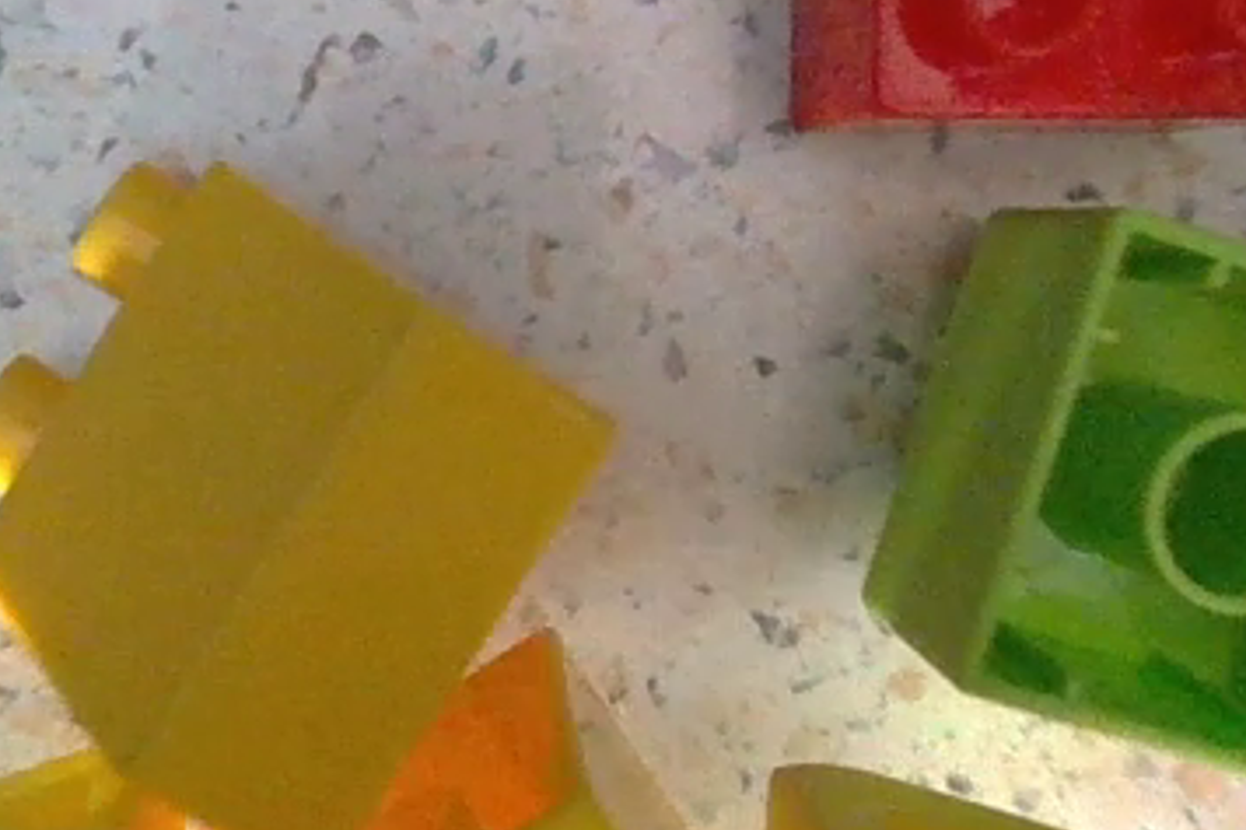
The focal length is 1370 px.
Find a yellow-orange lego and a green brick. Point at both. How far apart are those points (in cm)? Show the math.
Yellow-orange lego: pixel (260, 537), depth ~ 7.5 cm
Green brick: pixel (1216, 478), depth ~ 9.1 cm
Gap across the image ~ 6.2 cm
Depth gap = 9.1 - 7.5 = 1.6 cm
Straight-line distance = sqrt(gap across the image**2 + depth gap**2) = sqrt(6.2**2 + 1.6**2) = 6.4 cm
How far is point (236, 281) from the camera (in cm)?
8.4
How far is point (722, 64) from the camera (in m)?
0.104
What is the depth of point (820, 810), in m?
0.080
